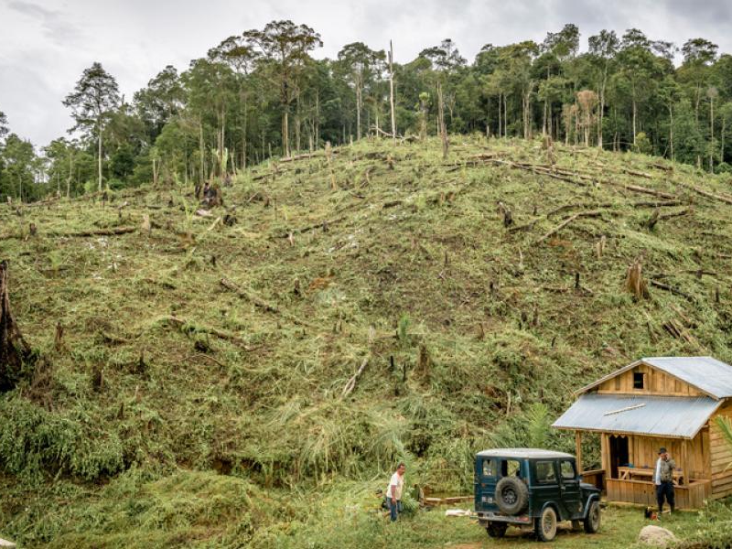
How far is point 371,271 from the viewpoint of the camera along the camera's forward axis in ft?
78.2

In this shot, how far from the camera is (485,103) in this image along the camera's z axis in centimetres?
6336

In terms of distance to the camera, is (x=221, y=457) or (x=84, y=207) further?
(x=84, y=207)

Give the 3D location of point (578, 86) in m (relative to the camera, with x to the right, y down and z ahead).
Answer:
(19.71, -17.42, 57.24)

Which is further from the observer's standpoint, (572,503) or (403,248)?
(403,248)

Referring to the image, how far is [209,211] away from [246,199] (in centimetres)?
414

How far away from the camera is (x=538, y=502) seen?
10.6 meters

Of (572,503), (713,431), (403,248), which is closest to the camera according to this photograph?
(572,503)

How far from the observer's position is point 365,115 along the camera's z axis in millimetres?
65101

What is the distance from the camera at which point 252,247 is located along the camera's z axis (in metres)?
26.7

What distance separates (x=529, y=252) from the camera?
2503cm

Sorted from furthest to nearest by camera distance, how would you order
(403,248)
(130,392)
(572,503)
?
(403,248)
(130,392)
(572,503)

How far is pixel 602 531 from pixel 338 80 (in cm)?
5646

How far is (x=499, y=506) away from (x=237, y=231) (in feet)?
65.5

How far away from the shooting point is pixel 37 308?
18682 mm

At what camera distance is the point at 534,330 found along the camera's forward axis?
20.7 m

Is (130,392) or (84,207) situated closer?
(130,392)

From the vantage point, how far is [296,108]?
5552cm

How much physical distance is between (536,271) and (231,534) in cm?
1622

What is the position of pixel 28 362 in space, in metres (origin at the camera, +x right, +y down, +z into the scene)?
(-8.04, 2.11, 15.50)

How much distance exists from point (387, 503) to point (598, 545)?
4199mm

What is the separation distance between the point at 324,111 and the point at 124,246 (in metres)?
39.9

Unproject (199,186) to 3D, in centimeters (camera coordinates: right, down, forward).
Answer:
(-893, -474, 3430)
